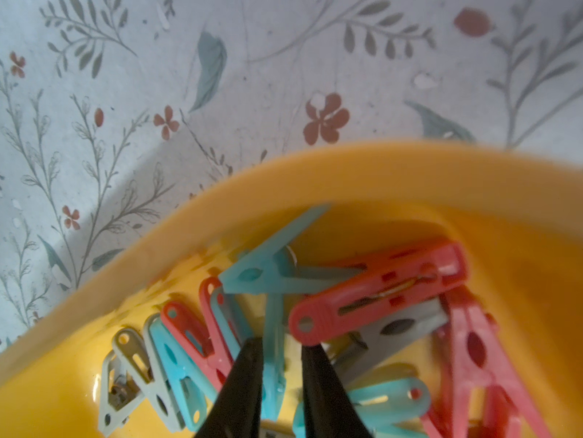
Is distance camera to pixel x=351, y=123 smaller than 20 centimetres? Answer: yep
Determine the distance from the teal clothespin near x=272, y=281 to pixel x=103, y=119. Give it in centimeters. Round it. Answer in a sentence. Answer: Taking depth into account, the teal clothespin near x=272, y=281 and pixel x=103, y=119 are 11 centimetres apart.
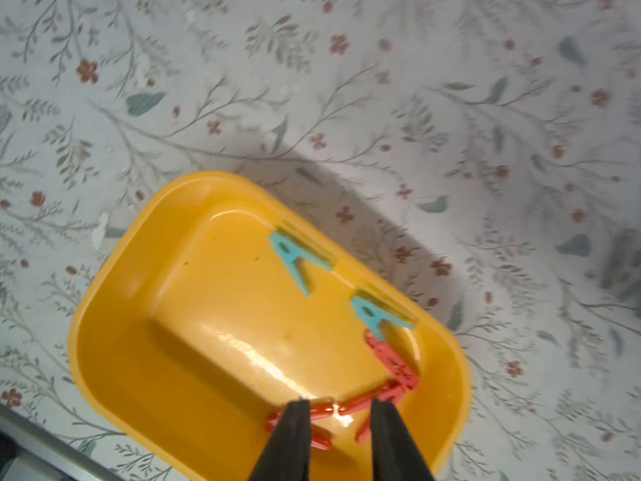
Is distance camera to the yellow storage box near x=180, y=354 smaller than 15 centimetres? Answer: nope
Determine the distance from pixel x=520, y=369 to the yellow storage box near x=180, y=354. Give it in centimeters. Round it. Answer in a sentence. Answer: Taking depth into account, pixel x=520, y=369 and the yellow storage box near x=180, y=354 are 29 centimetres apart.
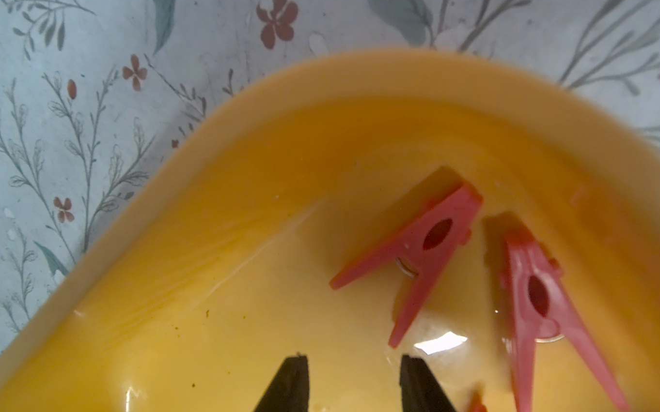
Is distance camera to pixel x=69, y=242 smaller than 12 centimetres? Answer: nope
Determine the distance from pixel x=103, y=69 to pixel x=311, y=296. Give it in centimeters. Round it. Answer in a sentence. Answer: Taking depth into account, pixel x=103, y=69 and pixel x=311, y=296 are 13 centimetres apart.
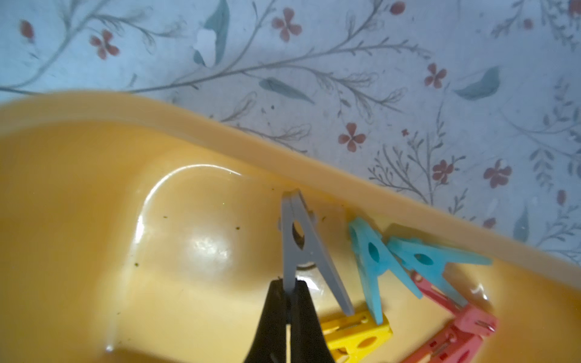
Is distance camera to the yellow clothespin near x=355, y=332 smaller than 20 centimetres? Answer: yep
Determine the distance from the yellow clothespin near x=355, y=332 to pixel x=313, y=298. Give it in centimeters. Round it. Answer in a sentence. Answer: Taking depth into account, the yellow clothespin near x=355, y=332 and pixel x=313, y=298 are 3 centimetres apart.
